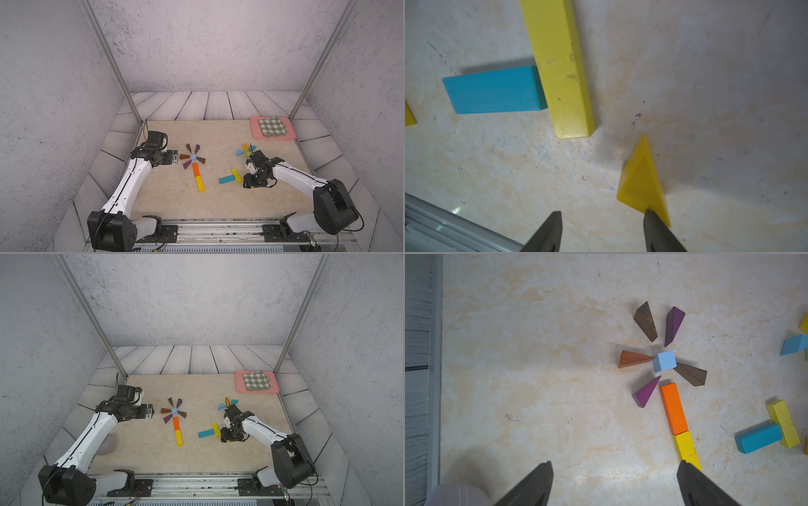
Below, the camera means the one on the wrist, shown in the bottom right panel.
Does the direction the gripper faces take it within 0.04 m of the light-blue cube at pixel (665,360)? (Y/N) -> N.
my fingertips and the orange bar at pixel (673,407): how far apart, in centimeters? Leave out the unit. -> 20.6
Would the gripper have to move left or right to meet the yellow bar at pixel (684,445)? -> right
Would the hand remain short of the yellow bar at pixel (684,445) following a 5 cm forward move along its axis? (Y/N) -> Y.
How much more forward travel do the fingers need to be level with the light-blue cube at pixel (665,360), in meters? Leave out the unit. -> 0.181
